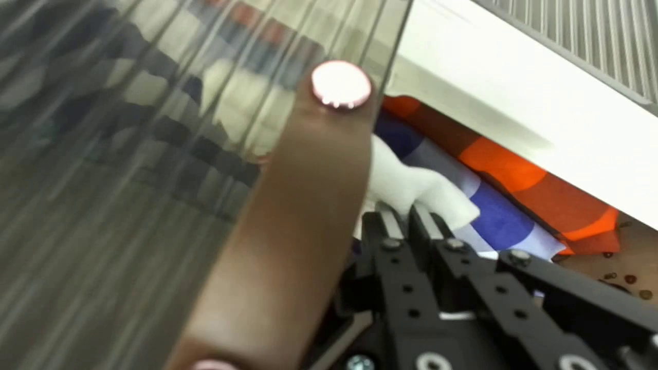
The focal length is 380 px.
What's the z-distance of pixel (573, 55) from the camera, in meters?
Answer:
0.222m
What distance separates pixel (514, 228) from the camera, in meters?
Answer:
0.230m
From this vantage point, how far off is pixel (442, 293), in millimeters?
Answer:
126mm
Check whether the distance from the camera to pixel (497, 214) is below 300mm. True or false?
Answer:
true
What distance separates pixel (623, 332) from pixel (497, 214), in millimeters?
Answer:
137mm
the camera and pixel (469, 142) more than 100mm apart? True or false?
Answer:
true
